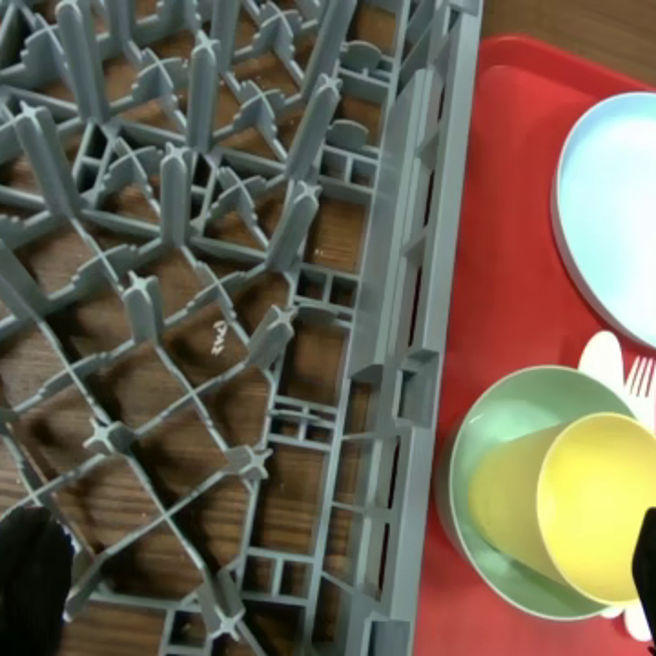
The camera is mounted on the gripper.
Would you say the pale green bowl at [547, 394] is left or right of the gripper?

right

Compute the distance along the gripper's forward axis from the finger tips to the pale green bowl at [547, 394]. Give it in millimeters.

192 mm

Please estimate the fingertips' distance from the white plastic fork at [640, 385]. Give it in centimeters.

31.8 cm

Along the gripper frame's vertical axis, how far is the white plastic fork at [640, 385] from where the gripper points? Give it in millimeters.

down 117 mm

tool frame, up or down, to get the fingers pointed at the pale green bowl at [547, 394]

down

